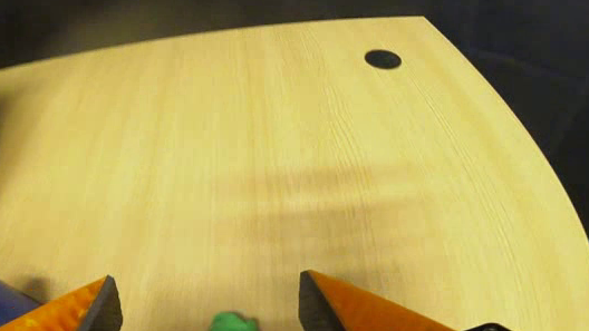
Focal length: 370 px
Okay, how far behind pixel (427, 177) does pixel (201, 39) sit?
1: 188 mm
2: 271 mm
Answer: 1
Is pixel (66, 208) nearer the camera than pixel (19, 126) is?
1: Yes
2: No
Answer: 1
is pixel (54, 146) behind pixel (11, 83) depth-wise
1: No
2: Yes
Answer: 1
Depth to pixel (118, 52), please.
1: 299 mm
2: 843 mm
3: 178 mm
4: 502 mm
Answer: 4
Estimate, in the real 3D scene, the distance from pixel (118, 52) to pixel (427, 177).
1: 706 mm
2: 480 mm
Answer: 2
